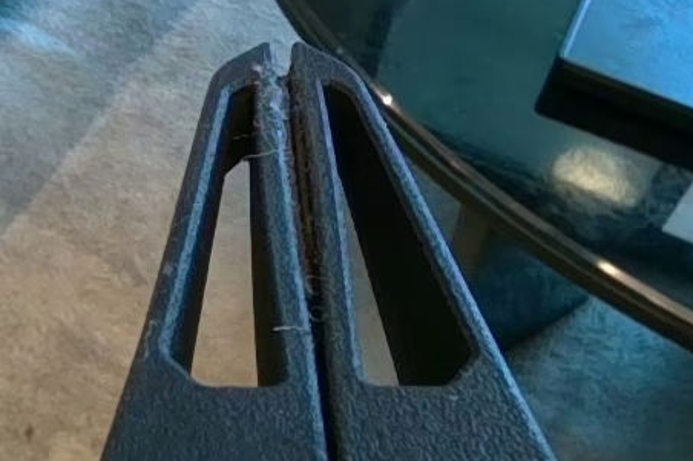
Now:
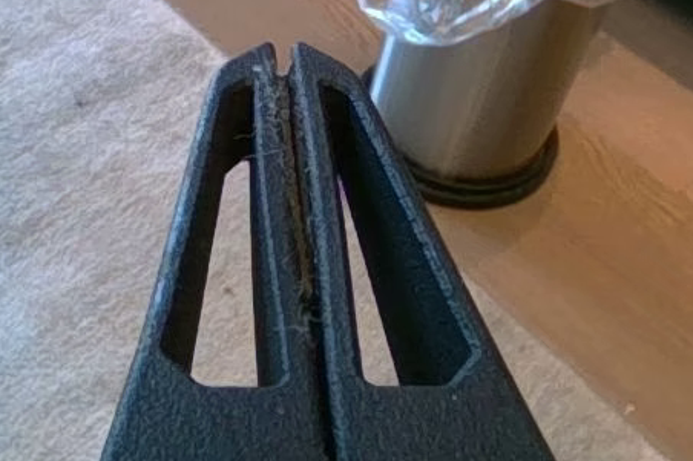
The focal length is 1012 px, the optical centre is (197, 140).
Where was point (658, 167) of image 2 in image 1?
out of view
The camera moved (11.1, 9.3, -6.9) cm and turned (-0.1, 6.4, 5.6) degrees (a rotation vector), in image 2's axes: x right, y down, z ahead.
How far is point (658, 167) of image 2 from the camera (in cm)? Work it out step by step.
Same point in image 1: out of view, so can't triangulate
Depth ≈ 110.7 cm
